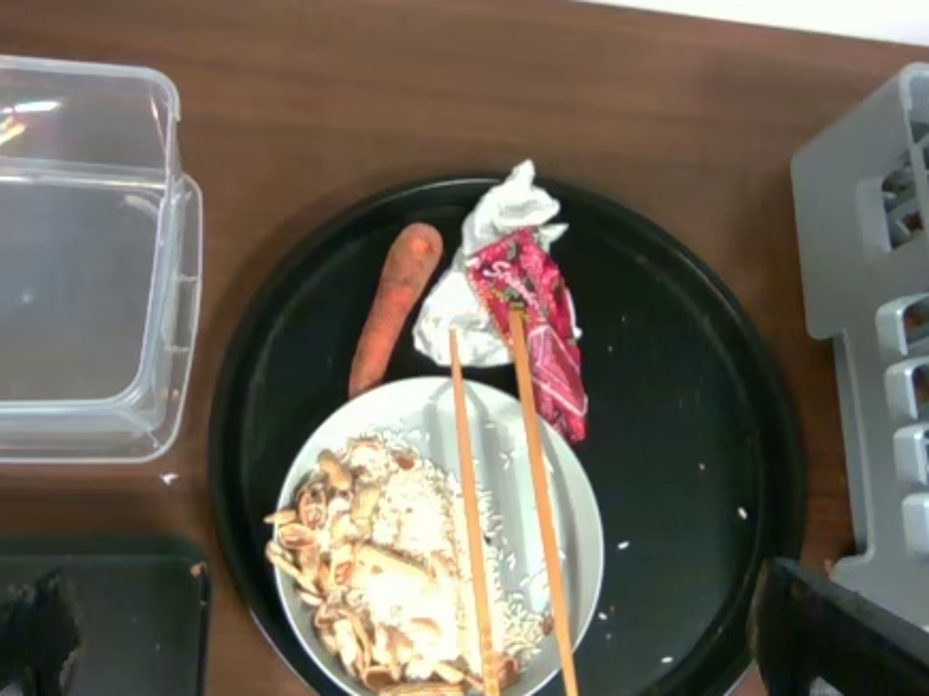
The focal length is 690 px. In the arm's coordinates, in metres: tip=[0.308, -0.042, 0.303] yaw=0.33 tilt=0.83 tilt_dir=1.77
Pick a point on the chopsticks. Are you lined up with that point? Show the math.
Chopsticks: pixel (471, 501)
Where the gripper would land if lowered straight down: (335, 612)
Error right in the image: about 0.075 m
Error up in the image: about 0.062 m
Image right, in the arm's axes = (cos(yaw), sin(yaw)) = (cos(0.33), sin(0.33)) = (0.946, 0.324)
Image up, in the arm's axes = (-sin(yaw), cos(yaw)) = (-0.324, 0.946)
Move = error right * image right + error up * image up = 0.075 * (0.946, 0.324) + 0.062 * (-0.324, 0.946) = (0.051, 0.083) m
Target = tip + move = (0.308, -0.042) + (0.051, 0.083) = (0.359, 0.041) m
Length of the move = sqrt(0.051^2 + 0.083^2) = 0.097 m
Lined up (within 0.02 m)? 0.097 >= 0.02, so no
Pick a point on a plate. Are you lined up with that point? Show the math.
Plate: pixel (565, 528)
Where the gripper would land if lowered straight down: (335, 612)
Error right in the image: about 0.133 m
Error up in the image: about 0.048 m
Image right, in the arm's axes = (cos(yaw), sin(yaw)) = (cos(0.33), sin(0.33)) = (0.946, 0.324)
Image up, in the arm's axes = (-sin(yaw), cos(yaw)) = (-0.324, 0.946)
Move = error right * image right + error up * image up = 0.133 * (0.946, 0.324) + 0.048 * (-0.324, 0.946) = (0.110, 0.088) m
Target = tip + move = (0.308, -0.042) + (0.110, 0.088) = (0.418, 0.046) m
Length of the move = sqrt(0.110^2 + 0.088^2) = 0.141 m
Lined up (within 0.02 m)? 0.141 >= 0.02, so no
